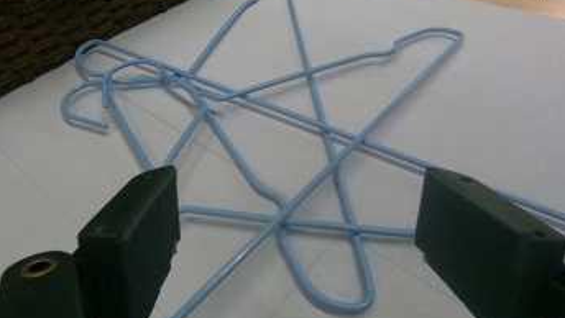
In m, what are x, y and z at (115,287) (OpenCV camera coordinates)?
(-0.032, 0.025, 0.066)

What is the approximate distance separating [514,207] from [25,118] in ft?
1.05

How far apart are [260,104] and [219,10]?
0.17 m

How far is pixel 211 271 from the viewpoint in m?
0.18

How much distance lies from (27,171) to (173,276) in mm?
140

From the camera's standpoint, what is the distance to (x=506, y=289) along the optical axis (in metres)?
0.07

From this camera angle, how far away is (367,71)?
291mm

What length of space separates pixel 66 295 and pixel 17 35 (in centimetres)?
31.8

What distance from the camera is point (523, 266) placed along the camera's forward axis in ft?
0.23

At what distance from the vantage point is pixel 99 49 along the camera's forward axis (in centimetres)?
33.3

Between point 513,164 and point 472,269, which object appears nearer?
point 472,269

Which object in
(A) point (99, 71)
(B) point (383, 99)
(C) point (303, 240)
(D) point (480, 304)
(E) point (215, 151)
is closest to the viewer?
(D) point (480, 304)

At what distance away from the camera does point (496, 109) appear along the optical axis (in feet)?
0.83

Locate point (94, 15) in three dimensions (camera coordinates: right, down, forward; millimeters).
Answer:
(-174, -133, 325)

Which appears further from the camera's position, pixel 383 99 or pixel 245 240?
pixel 383 99

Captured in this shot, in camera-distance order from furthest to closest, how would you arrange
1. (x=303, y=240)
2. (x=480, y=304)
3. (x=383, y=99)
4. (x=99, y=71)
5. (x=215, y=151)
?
1. (x=99, y=71)
2. (x=383, y=99)
3. (x=215, y=151)
4. (x=303, y=240)
5. (x=480, y=304)

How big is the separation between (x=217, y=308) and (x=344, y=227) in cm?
7.8

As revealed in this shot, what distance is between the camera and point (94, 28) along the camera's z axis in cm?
33.0

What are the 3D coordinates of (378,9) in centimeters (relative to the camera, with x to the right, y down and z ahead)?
(9.3, -14.7, 35.8)

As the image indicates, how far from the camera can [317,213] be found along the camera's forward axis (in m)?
0.20

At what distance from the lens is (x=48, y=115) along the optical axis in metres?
0.27

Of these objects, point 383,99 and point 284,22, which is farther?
point 284,22

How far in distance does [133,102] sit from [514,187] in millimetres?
268
